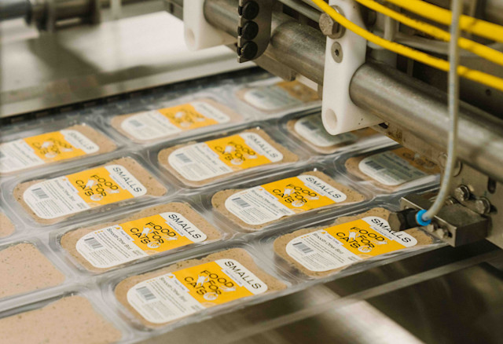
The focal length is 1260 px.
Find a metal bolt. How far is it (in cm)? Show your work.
Pixel: (331, 26)
Endpoints: (324, 13), (337, 38)
Size in pixels = sqrt((337 - 324)^2 + (38 - 13)^2) = 28 px
Actual size: about 2.4 cm
Distance = focal length * actual size / size in pixels = 1260 * 2.4 / 28 = 108.0 cm
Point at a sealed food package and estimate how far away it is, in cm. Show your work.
Pixel: (193, 286)
Endpoints: (119, 301), (278, 279)
Size in pixels = sqrt((278 - 119)^2 + (301 - 279)^2) = 161 px
Actual size: about 15.3 cm
Distance = focal length * actual size / size in pixels = 1260 * 15.3 / 161 = 119.7 cm
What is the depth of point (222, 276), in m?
1.210
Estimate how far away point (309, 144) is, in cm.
146.2
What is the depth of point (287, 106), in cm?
155.5
